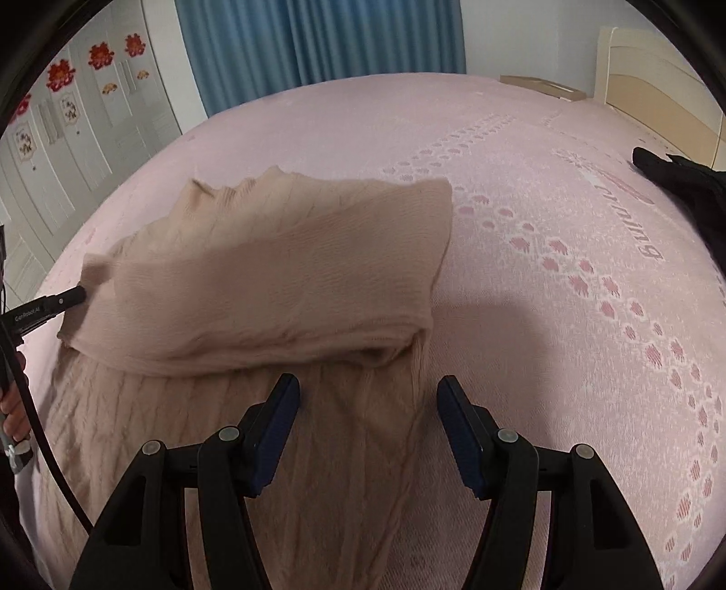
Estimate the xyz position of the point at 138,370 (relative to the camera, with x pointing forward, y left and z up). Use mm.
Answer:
(142, 159, -43)

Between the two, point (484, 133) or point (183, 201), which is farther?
point (484, 133)

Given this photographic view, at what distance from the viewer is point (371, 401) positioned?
0.391ft

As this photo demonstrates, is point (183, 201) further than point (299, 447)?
Yes

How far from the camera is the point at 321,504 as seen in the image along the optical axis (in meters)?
0.093

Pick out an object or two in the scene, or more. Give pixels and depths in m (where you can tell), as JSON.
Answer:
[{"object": "black garment", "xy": [681, 177]}, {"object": "wooden headboard", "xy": [653, 76]}, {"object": "beige knitted sweater", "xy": [272, 272], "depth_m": 0.162}, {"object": "pink bedspread", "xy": [543, 189], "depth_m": 0.220}]

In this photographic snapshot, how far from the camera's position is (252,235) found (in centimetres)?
19.9

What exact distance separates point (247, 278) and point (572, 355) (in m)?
0.196

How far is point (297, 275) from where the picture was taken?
0.511ft

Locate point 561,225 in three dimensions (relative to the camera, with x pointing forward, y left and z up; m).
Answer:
(0.185, -0.159, 0.068)

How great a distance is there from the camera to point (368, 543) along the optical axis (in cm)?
8.1

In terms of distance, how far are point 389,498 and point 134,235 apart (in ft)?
1.293

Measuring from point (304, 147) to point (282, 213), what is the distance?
0.205 m

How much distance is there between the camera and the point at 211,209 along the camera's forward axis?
24.4cm

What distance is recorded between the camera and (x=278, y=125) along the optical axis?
1.574 feet

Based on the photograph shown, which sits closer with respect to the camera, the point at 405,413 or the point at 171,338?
the point at 405,413

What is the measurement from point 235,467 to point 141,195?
652 mm

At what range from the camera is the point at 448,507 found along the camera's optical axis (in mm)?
90
